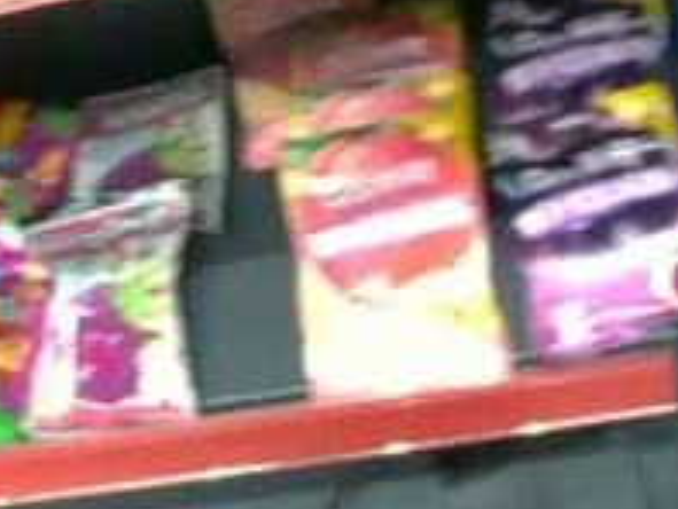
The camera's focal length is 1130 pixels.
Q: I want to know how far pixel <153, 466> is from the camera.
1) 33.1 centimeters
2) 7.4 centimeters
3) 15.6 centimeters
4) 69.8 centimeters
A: 4)
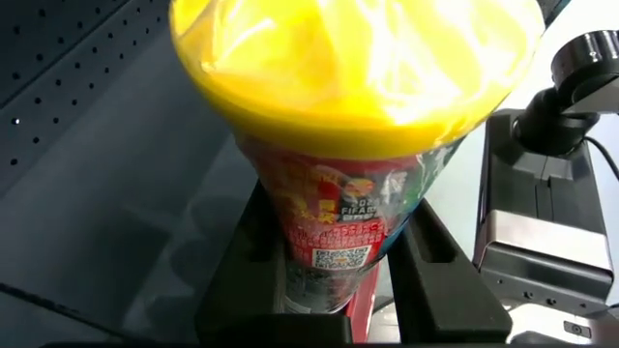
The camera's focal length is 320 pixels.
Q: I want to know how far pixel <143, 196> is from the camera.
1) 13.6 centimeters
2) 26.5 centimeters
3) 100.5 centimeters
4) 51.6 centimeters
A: 2)
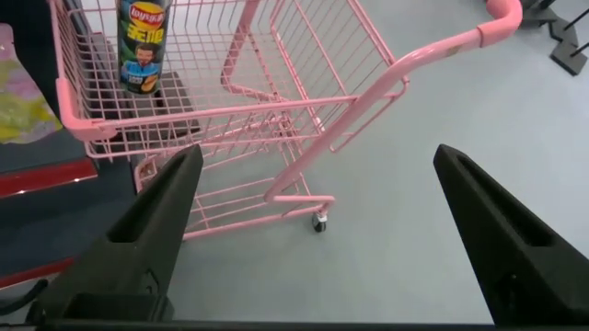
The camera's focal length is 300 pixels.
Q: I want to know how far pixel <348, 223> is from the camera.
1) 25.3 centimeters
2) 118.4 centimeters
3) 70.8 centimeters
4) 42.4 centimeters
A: 2)
